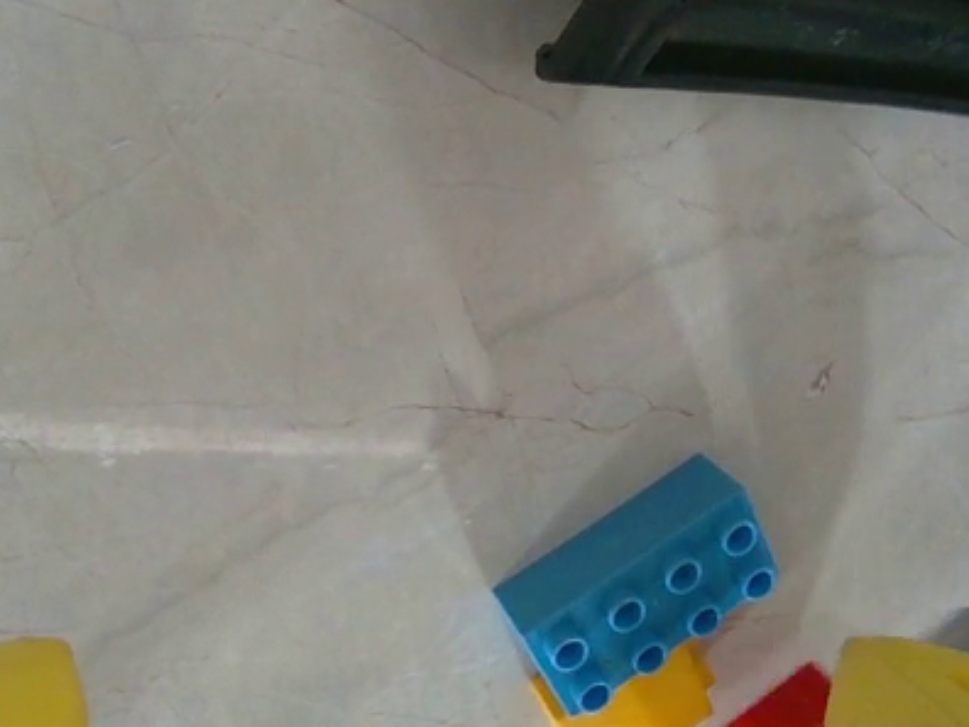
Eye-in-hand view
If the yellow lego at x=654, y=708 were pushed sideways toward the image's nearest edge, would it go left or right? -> Right
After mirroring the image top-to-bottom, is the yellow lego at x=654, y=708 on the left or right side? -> Right
